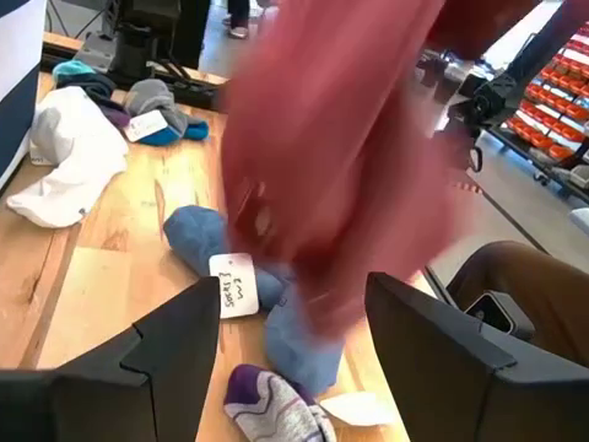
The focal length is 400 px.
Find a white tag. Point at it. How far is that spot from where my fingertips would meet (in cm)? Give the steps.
Where the fingertips would meet: pixel (297, 294), depth ≈ 11.0 cm
White tag: pixel (231, 268), depth ≈ 31.9 cm
Ahead = object depth − fingertip depth = 31.9 − 11.0 = 20.9 cm
Right of the fingertips ≈ -3.4 cm
Down from the fingertips ≈ 1.5 cm
Straight-line distance = √(ahead² + right² + down²) = √(20.9² + (-3.4)² + 1.5²) = 21.2 cm
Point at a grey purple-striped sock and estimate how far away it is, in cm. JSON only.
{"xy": [277, 415], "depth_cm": 23.1}
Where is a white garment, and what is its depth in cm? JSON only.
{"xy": [76, 139], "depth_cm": 38.2}
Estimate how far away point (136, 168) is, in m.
0.445
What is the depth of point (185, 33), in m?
0.962
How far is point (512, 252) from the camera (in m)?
0.711
